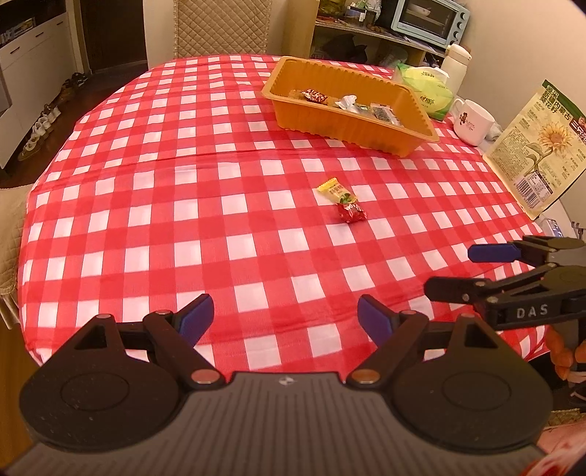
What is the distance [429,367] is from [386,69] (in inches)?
34.87

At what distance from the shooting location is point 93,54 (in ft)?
6.43

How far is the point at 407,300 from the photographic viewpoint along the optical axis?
0.26m

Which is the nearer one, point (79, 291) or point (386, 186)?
point (79, 291)

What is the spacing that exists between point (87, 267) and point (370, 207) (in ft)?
1.11

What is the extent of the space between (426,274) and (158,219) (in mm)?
308

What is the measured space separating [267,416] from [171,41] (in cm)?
151.4

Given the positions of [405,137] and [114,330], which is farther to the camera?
[405,137]

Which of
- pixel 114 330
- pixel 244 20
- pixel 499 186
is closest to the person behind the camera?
pixel 114 330

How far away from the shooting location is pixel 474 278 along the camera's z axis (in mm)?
151

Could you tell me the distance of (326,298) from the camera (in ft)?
0.82

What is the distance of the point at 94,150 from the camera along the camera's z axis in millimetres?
336

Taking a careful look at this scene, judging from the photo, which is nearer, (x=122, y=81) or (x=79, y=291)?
(x=79, y=291)

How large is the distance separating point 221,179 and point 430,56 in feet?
4.71

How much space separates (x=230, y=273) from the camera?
0.26 metres

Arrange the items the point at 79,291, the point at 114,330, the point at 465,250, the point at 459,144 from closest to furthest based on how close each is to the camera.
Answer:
1. the point at 114,330
2. the point at 79,291
3. the point at 465,250
4. the point at 459,144

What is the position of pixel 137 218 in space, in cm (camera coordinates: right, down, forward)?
(-16.7, -1.4, 27.5)

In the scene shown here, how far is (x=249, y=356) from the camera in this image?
0.688 ft

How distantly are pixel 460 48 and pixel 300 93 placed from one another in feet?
1.49

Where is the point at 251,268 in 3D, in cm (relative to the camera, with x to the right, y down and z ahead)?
(-3.3, 3.6, 26.1)

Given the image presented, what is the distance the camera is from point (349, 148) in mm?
393

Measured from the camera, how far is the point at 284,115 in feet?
1.23

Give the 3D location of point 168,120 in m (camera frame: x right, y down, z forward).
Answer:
(-0.193, -0.182, 0.392)
